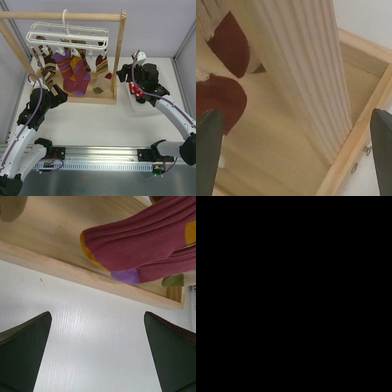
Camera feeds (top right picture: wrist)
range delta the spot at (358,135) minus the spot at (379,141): 23.1cm
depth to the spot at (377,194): 39.1cm
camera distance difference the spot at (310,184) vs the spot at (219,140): 26.0cm
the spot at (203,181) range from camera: 12.4cm
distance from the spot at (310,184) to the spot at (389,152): 29.5cm
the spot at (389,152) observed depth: 12.3cm
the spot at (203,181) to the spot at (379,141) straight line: 6.5cm
